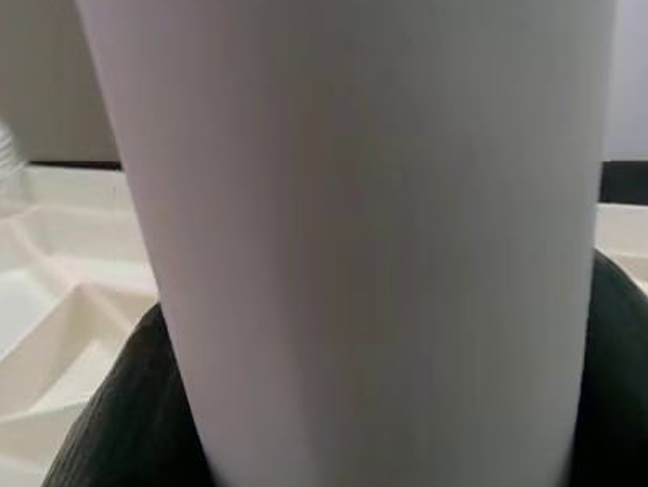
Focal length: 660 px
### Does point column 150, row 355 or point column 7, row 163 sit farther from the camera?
point column 7, row 163

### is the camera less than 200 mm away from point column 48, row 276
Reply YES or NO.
NO

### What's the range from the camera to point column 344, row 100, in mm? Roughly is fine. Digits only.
50

